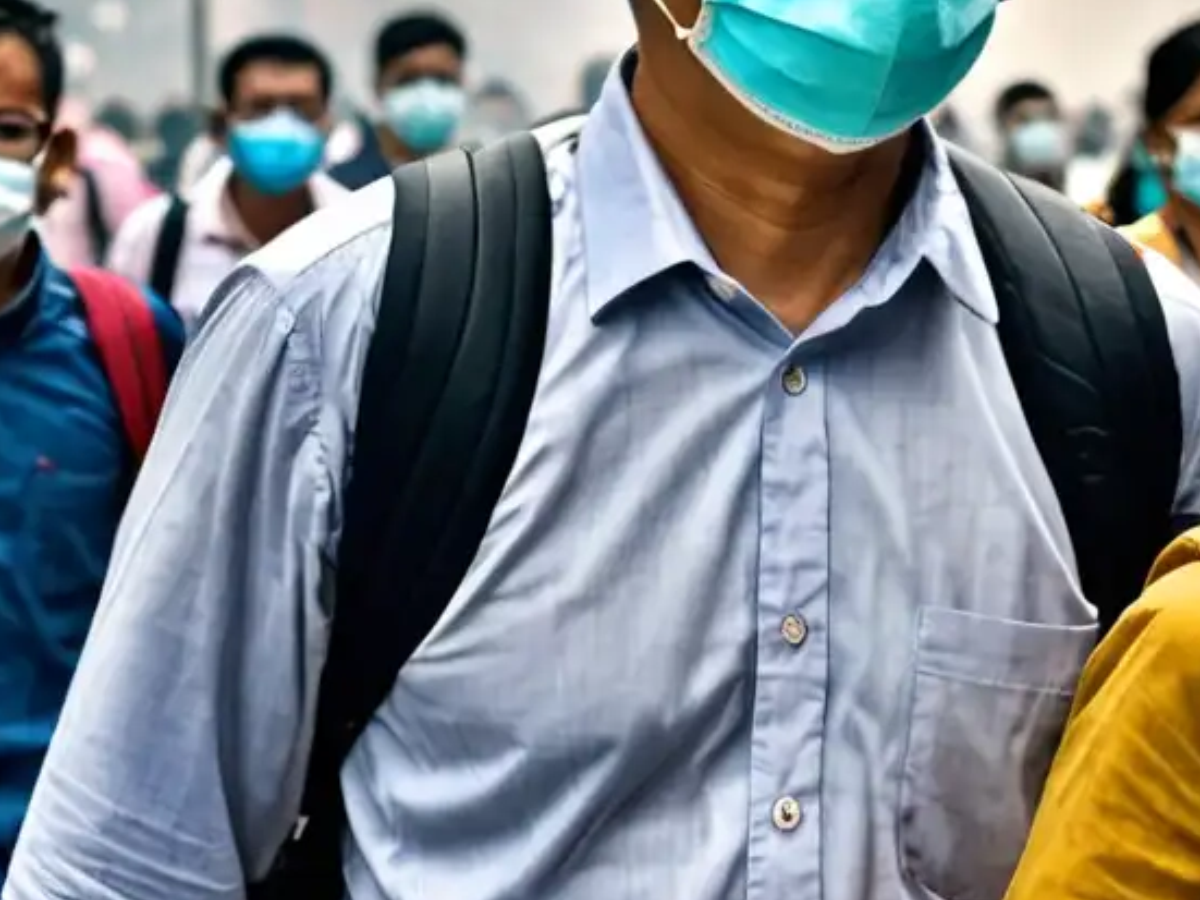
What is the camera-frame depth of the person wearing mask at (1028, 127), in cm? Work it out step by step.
Edge pixels: (1032, 79), (1045, 185)
Real span across the view ~ 35.1 cm
Span in the image = sqrt((1045 - 1032)**2 + (185 - 79)**2) = 107 px
Focal length ~ 3060 px
Distance from the camera = focal length * real span / span in the image = 3060 * 35.1 / 107 = 1003.8 cm
